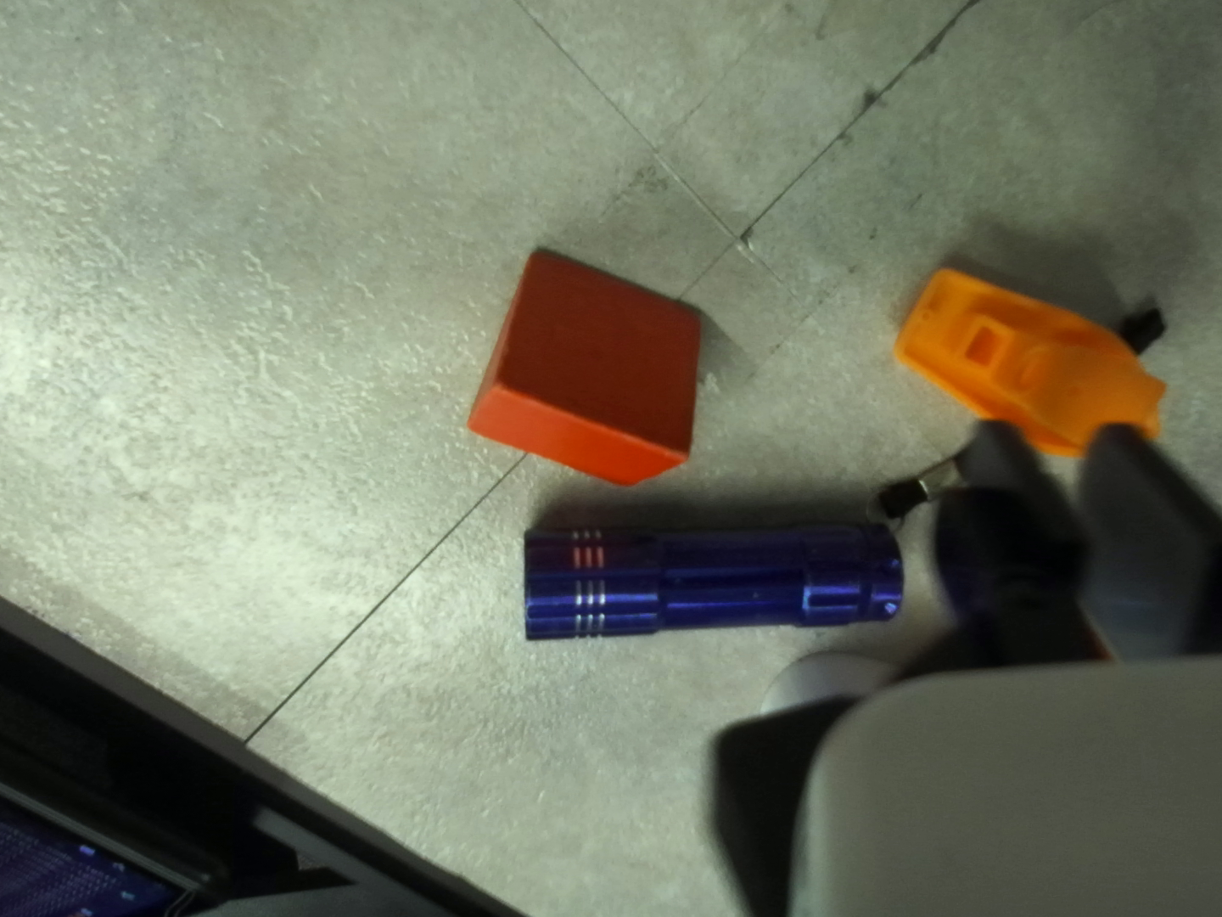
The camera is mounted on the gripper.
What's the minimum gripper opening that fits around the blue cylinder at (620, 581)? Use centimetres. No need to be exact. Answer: I'd say 2 centimetres.
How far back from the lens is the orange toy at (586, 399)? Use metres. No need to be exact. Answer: 0.17 metres, roughly.
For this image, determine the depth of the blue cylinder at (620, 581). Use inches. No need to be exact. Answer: Looks like 8 inches.
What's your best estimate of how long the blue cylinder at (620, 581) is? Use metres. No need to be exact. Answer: I'd put the blue cylinder at (620, 581) at 0.09 metres.
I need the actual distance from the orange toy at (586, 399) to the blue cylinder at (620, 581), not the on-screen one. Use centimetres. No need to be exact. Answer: It's about 5 centimetres.
